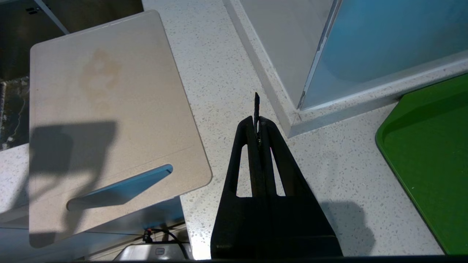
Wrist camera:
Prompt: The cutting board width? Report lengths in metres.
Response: 0.249m

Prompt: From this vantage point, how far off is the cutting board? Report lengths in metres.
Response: 0.368m

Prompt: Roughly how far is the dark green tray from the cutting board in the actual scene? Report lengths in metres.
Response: 0.479m

